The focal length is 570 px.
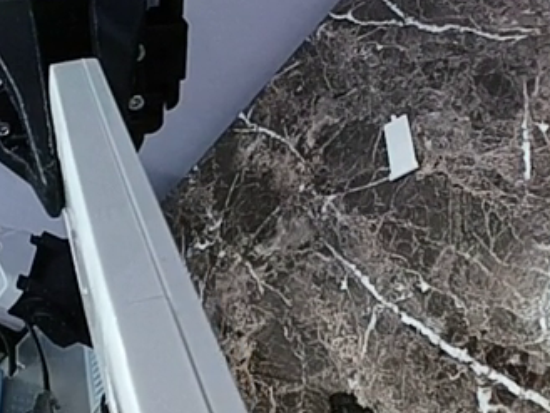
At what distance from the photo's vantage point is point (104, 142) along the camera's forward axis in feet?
0.410

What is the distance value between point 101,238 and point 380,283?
337mm

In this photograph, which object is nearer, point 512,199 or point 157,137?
point 512,199

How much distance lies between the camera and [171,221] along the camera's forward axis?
2.168 ft

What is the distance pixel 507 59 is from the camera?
1.403 ft

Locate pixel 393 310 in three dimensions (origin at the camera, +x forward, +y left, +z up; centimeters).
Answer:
(39.5, -8.4, -7.3)

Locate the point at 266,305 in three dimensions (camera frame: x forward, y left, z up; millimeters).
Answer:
(485, 6, -84)

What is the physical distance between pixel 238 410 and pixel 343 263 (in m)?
0.379

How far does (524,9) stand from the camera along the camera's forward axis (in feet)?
1.432

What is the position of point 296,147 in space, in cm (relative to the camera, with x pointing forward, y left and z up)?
(56.6, -2.2, 5.8)

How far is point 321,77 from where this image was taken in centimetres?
59.7

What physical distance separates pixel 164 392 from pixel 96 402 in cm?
55.5

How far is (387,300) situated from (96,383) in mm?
349

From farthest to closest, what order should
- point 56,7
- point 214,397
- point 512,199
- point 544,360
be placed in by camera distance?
1. point 512,199
2. point 544,360
3. point 56,7
4. point 214,397

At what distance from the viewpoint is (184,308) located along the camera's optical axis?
0.089 metres

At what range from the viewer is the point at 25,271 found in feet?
1.536

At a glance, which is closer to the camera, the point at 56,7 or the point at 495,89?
the point at 56,7

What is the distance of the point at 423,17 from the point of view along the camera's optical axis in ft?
1.715

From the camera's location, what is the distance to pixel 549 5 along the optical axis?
41.8 cm

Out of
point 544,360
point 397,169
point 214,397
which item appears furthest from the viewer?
point 397,169

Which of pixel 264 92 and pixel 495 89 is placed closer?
pixel 495 89

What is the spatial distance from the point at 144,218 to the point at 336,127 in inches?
17.69

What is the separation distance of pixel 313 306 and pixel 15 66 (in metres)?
0.329
